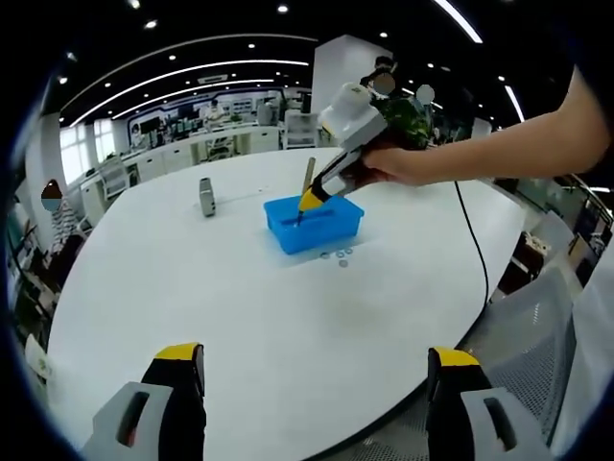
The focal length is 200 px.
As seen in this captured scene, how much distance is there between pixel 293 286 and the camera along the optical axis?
0.290 m

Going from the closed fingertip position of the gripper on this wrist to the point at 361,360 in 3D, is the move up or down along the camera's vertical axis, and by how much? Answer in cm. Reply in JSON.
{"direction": "down", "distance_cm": 7.0}

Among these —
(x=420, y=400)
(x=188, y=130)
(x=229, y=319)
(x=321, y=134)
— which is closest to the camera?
(x=420, y=400)

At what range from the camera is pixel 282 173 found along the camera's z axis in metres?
0.690

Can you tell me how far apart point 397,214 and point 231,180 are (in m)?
0.548

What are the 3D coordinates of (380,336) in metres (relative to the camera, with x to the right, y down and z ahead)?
(0.079, 0.110, 0.231)

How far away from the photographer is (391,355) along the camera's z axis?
20.9 cm

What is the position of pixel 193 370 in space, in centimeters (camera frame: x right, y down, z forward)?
(-5.5, 5.4, 6.6)

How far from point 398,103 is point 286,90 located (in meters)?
5.680

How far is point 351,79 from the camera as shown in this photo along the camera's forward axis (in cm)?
216.0

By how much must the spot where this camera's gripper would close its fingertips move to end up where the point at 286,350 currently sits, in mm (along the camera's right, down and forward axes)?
(-40, 58, 97)

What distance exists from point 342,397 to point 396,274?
21.6 cm

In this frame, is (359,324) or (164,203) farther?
(164,203)

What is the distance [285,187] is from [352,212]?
269 millimetres

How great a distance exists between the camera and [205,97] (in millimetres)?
3554

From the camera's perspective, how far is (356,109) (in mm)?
182

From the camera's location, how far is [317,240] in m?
0.355

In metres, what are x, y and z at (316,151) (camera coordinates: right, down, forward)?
(-0.009, -0.553, 1.048)

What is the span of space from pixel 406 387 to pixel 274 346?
0.162 m

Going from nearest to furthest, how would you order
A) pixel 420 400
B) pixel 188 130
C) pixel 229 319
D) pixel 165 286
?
pixel 420 400 < pixel 229 319 < pixel 165 286 < pixel 188 130

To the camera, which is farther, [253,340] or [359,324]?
[359,324]

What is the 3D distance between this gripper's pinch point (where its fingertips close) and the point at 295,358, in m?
0.114

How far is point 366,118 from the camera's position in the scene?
18.9 cm

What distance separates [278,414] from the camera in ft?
0.495

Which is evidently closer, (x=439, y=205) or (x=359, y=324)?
(x=359, y=324)

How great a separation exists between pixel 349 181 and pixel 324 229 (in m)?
0.112

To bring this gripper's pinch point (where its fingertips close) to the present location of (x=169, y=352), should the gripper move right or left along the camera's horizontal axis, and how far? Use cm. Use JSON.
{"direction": "left", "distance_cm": 7.5}
